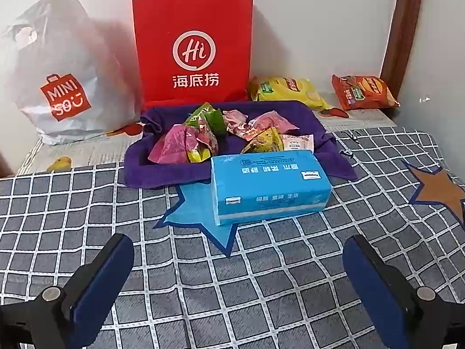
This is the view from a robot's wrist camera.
Distance of the red paper bag at (193, 37) from the lens? Tell me briefly. The camera is 18.8 inches from the red paper bag at (193, 37).
What's the blue tissue pack's width? Tell me briefly. 3.6 inches, roughly.
Which has the larger depth value, the white plastic bag at (60, 75) or the blue tissue pack? Tell me briefly. The white plastic bag, by depth.
closer one? the yellow chip bag at (261, 89) / the purple cloth
Tell me briefly. The purple cloth is closer to the camera.
